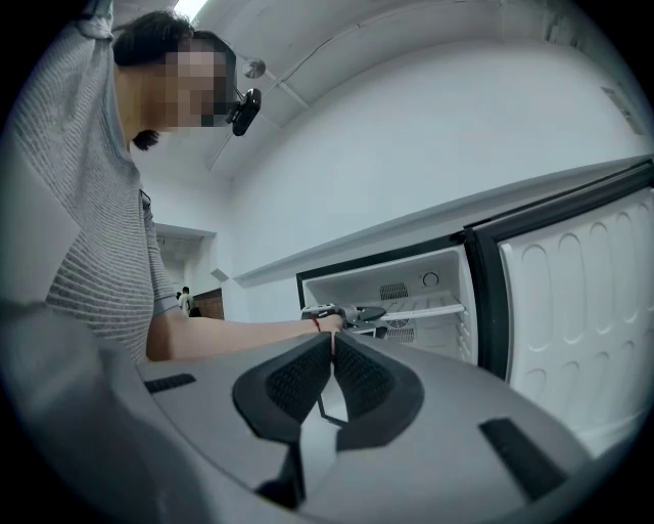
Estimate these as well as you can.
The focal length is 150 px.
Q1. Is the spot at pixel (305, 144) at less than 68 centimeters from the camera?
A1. No.

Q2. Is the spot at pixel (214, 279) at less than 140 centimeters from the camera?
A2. No.

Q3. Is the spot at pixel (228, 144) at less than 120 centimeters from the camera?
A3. No.

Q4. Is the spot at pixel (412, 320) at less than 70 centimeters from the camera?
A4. Yes.

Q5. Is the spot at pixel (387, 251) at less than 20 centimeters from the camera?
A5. No.

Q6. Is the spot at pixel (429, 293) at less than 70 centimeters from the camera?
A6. Yes.

